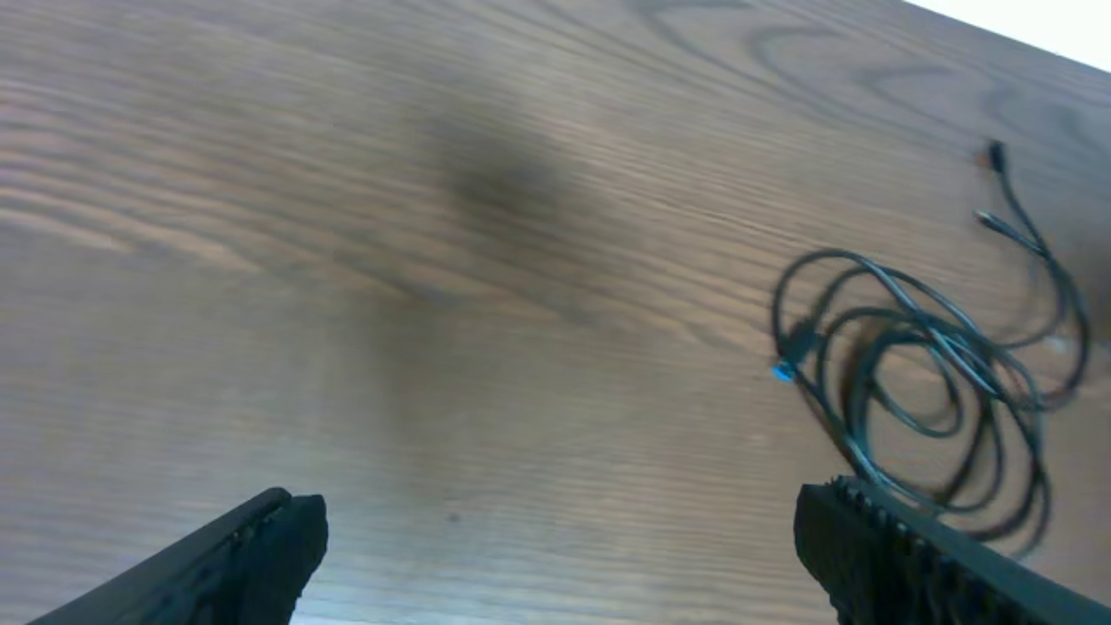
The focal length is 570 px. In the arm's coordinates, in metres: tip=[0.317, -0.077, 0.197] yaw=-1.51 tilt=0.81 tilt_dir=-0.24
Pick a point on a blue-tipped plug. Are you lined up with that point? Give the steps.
Blue-tipped plug: at (795, 346)
Where the gripper would land if lowered straight down: (435, 500)
Error right in the image ≈ 0.221 m
Error up in the image ≈ 0.097 m
Image right, in the arm's axes = (cos(yaw), sin(yaw)) = (cos(-1.51), sin(-1.51)) = (0.061, -0.998)
Image up, in the arm's axes = (-sin(yaw), cos(yaw)) = (0.998, 0.061)
Move = error right × image right + error up × image up = 0.221 × (0.061, -0.998) + 0.097 × (0.998, 0.061) = (0.110, -0.215) m
Goal = tip + move = (0.317, -0.077) + (0.110, -0.215) = (0.427, -0.292) m
Distance to move = √(0.110² + (-0.215)²) = 0.242 m
Lined up (within 0.02 m)? 0.242 ≥ 0.02, so no
